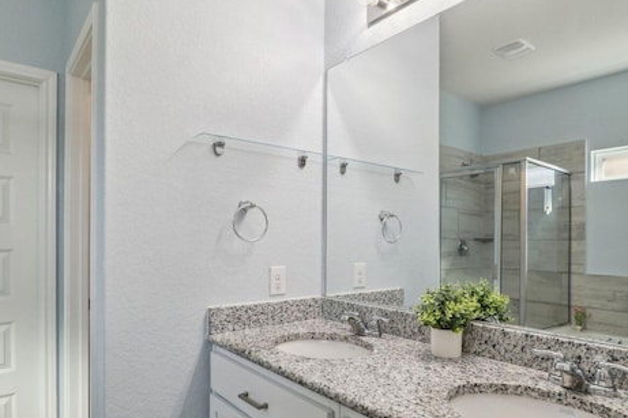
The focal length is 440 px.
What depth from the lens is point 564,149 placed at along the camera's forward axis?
1186mm

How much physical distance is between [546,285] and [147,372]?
135 cm

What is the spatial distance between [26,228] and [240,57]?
53.5 inches

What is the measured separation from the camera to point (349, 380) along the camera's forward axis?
1.09 metres

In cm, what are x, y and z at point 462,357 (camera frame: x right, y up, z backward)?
(46, -46, -130)

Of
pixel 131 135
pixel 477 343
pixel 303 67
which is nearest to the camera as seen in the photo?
pixel 477 343

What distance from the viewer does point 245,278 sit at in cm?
178

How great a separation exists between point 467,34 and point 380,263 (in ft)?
3.04

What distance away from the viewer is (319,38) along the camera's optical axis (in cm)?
211

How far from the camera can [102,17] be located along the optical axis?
1.60 m

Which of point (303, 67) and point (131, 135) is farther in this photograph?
point (303, 67)

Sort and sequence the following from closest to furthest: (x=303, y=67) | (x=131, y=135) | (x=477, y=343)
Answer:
(x=477, y=343)
(x=131, y=135)
(x=303, y=67)

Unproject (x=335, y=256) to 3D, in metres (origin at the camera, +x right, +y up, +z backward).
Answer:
(0.10, -0.22, -1.98)

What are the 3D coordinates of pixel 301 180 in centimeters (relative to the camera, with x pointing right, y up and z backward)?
(-5, 12, -197)

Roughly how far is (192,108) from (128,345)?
2.90 feet

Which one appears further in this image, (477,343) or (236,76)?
(236,76)

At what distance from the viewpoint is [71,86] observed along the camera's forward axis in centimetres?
224

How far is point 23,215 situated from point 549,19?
2379mm

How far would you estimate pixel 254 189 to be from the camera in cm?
183

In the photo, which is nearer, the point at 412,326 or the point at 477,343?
the point at 477,343

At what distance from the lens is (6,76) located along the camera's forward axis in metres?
2.22

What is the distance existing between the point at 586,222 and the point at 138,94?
1.48 meters

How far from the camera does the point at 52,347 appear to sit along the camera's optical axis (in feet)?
7.23
